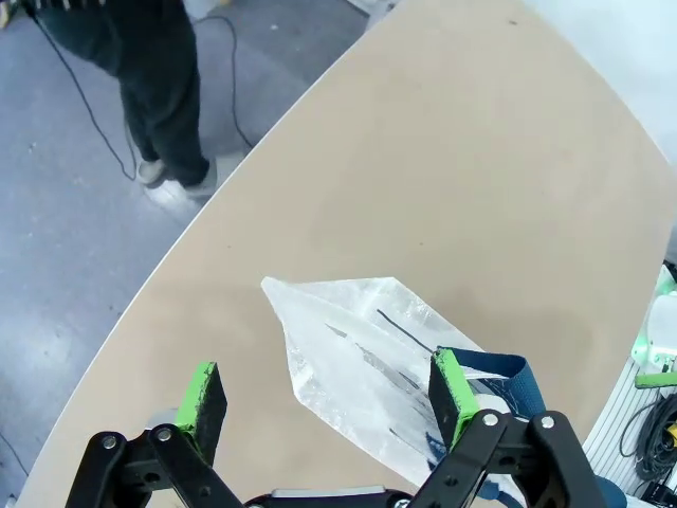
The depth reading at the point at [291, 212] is 393mm.
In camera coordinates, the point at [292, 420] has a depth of 378mm.
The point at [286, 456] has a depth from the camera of 373mm.
